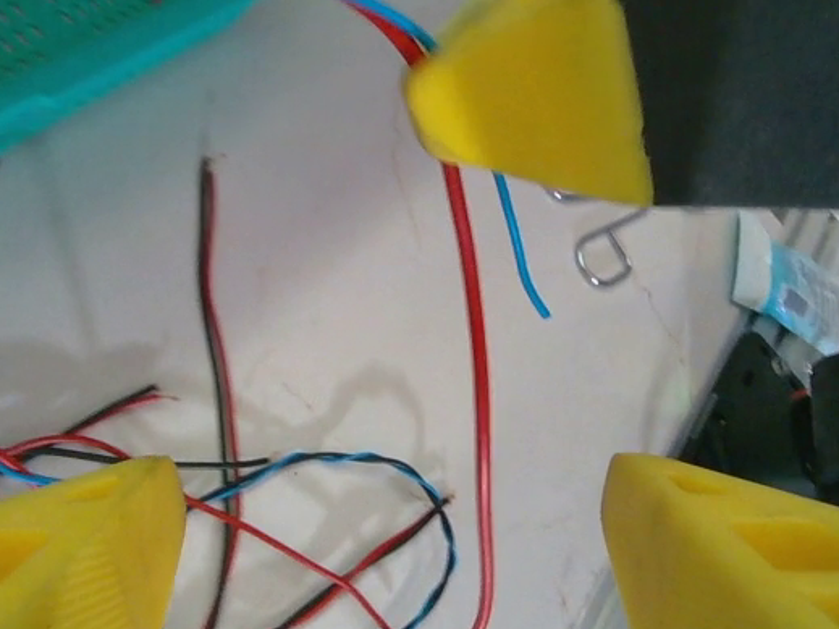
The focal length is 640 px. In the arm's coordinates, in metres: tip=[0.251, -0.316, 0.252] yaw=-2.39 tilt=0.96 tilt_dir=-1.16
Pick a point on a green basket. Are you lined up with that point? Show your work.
Green basket: pixel (34, 26)
Spot straight below the gripper: (173, 527)
Error right in the image ≈ -0.105 m
Error up in the image ≈ 0.245 m
Image right, in the arm's axes = (cos(yaw), sin(yaw)) = (cos(-2.39), sin(-2.39)) = (-0.731, -0.683)
Image up, in the arm's axes = (-sin(yaw), cos(yaw)) = (0.683, -0.731)
Move = error right * image right + error up * image up = -0.105 * (-0.731, -0.683) + 0.245 * (0.683, -0.731) = (0.244, -0.107) m
Target = tip + move = (0.251, -0.316) + (0.244, -0.107) = (0.495, -0.423) m
Length of the move = sqrt(0.244^2 + (-0.107)^2) = 0.266 m
Lined up (within 0.02 m)? 0.266 >= 0.02, so no
